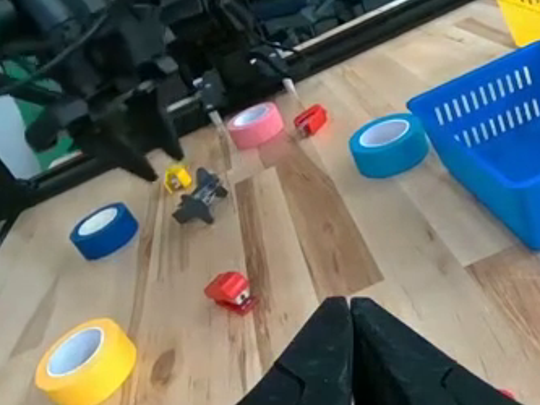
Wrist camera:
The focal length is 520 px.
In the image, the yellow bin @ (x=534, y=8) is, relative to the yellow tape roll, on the right.
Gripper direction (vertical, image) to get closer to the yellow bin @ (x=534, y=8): up.
